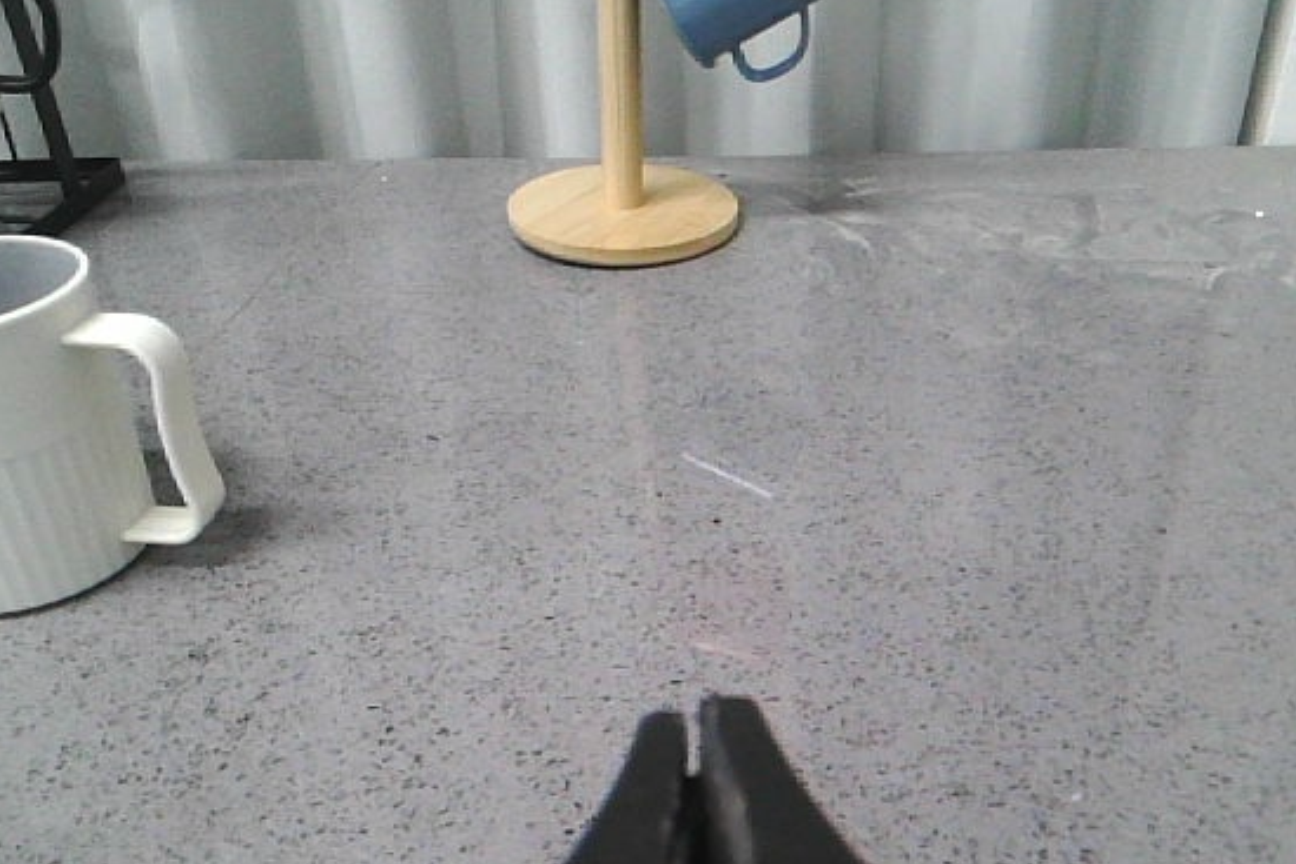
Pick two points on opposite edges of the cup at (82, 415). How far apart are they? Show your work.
Real size ≈ 10.2 cm
Endpoints: (82, 253), (82, 589)
Size in pixels = 589 − 253 = 336 px
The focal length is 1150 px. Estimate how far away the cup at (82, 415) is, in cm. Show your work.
Depth = focal length × real size / size in pixels = 1150 × 10.2 / 336 = 34.9 cm
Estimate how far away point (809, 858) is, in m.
0.08
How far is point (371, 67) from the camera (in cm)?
71.7
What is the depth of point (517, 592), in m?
0.36
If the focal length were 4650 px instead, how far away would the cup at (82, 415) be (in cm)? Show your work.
Depth = focal length × real size / size in pixels = 4650 × 10.2 / 336 = 141.2 cm
